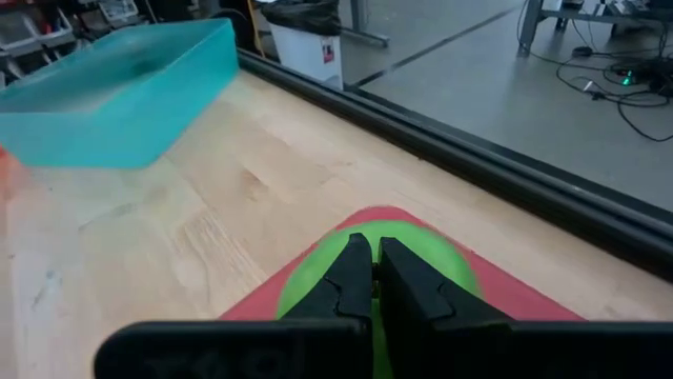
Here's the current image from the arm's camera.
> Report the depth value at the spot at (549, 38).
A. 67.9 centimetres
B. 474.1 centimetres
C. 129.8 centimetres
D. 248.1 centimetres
D
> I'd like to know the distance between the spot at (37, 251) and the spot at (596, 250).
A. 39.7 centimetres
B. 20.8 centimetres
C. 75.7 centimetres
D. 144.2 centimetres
A
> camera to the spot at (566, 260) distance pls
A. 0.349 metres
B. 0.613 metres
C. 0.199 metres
C
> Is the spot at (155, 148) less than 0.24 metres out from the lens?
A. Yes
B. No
B
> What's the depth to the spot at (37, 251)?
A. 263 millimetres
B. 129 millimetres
A
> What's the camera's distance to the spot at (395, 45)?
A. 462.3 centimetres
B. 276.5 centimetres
B
